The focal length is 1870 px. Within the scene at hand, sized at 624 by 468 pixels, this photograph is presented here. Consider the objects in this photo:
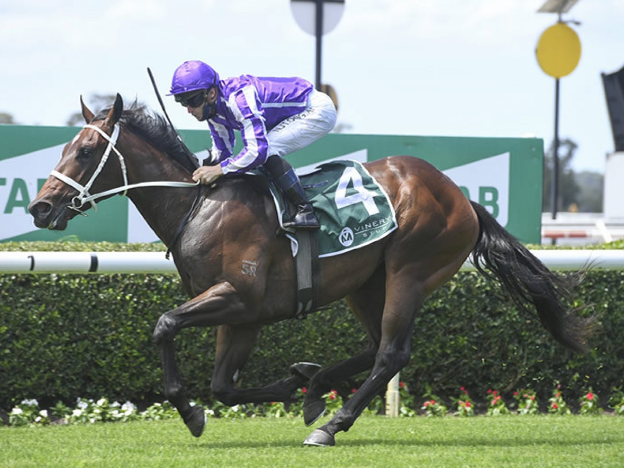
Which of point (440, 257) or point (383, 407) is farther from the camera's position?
point (383, 407)

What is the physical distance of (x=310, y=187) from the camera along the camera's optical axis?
9.66 m

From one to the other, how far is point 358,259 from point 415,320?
2.17ft

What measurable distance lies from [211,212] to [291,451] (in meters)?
1.23

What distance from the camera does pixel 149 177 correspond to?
9315mm

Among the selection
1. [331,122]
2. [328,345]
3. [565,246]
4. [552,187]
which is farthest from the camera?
[552,187]

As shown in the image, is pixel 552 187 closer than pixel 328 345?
No

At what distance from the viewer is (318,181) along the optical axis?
977 centimetres

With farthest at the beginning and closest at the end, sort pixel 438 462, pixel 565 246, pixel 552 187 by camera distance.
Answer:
pixel 552 187 → pixel 565 246 → pixel 438 462

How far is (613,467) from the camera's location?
8.32 meters

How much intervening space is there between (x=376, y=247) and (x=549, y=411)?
2953 millimetres

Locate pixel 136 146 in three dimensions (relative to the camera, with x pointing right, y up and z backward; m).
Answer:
(-0.87, 0.44, -9.32)

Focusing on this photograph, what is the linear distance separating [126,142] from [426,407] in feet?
12.0

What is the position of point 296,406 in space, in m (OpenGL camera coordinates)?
(-0.10, -1.11, -12.02)

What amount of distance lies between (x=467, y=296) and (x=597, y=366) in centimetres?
102

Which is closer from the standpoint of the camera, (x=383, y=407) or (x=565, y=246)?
(x=383, y=407)

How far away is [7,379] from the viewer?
1113 centimetres

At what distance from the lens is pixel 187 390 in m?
11.9

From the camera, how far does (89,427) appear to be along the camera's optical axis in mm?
10762

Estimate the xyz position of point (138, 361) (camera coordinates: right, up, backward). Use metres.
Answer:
(-1.06, -0.78, -11.48)

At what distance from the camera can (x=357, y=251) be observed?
959 centimetres

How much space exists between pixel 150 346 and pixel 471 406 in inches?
84.6

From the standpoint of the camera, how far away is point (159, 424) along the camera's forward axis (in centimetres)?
1093
